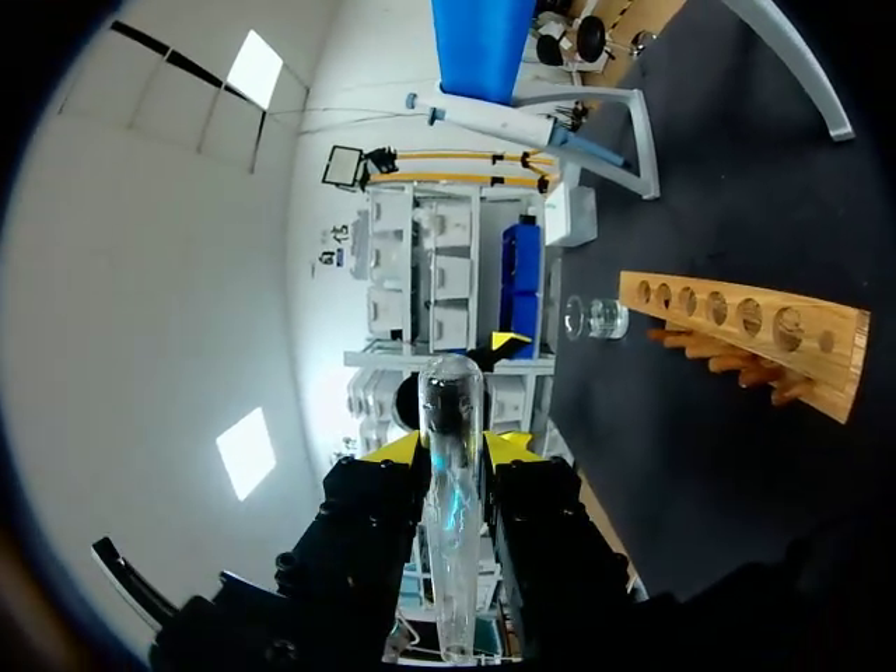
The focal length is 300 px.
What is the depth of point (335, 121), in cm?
211.0
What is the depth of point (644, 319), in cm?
33.5
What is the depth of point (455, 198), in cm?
206.4
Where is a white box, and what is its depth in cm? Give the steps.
Pixel: (452, 272)
Endpoints: (452, 256), (452, 298)
Size in the image = 298 − 256 = 42 px
True size ≈ 25.3 cm
Distance from the camera = focal length × true size ÷ size in the image = 300 × 25.3 ÷ 42 = 180.7 cm
